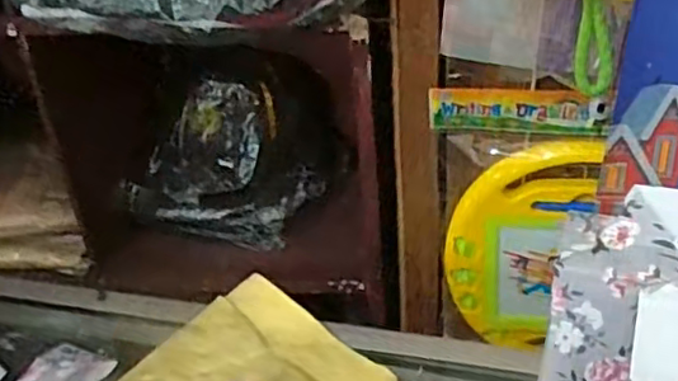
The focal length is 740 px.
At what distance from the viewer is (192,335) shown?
570 millimetres

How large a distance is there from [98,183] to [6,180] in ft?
0.53

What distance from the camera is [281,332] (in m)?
0.58

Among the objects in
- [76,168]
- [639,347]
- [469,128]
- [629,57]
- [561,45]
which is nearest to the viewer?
[639,347]

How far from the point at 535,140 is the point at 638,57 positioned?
19.9 centimetres

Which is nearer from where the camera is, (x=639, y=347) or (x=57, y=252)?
(x=639, y=347)

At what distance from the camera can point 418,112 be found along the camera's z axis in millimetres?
723

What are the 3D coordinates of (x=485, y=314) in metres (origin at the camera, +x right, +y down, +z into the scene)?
(0.162, 0.137, 0.805)

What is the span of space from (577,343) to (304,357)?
0.697 ft

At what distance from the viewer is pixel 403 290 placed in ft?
2.81

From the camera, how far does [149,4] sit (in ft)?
2.25

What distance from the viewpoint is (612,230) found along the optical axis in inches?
16.91

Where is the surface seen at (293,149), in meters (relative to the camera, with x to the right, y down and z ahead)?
(-0.056, -0.053, 0.960)

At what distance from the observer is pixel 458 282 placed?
802mm

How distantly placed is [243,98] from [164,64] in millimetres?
99

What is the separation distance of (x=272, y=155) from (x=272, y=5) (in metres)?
0.33

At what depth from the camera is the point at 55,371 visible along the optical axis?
55.0 cm

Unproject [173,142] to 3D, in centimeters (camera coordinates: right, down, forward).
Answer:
(-20.2, -5.8, 94.1)

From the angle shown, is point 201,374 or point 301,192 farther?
point 301,192

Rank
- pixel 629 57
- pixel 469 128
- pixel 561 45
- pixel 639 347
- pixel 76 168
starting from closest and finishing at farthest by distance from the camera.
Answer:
pixel 639 347
pixel 629 57
pixel 561 45
pixel 469 128
pixel 76 168

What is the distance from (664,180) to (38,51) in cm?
62.4

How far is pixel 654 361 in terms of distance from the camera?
0.41 meters

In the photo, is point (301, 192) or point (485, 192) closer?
point (485, 192)
